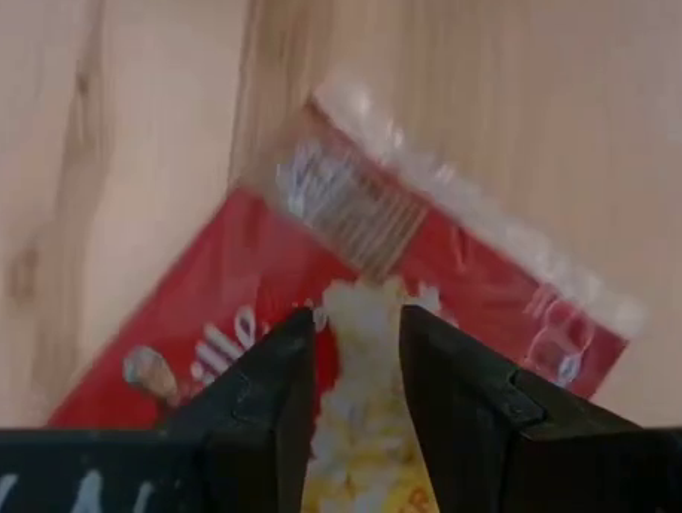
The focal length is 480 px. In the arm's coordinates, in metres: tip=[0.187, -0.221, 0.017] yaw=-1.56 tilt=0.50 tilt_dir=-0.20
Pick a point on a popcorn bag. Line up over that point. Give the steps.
Popcorn bag: at (350, 231)
Spot straight below the gripper: (347, 332)
Gap right in the image ~ 0.002 m
Gap up in the image ~ 0.026 m
Image right, in the arm's axes = (cos(yaw), sin(yaw)) = (cos(-1.56), sin(-1.56)) = (0.011, -1.000)
Image up, in the arm's axes = (-sin(yaw), cos(yaw)) = (1.000, 0.011)
Move = gap right * image right + gap up * image up = 0.002 * (0.011, -1.000) + 0.026 * (1.000, 0.011) = (0.026, -0.002) m
Goal = tip + move = (0.187, -0.221) + (0.026, -0.002) = (0.213, -0.223) m
Length of the move = sqrt(0.026**2 + (-0.002)**2) = 0.026 m
Lined up to begin with (within 0.02 m)? 0.026 >= 0.02, so no
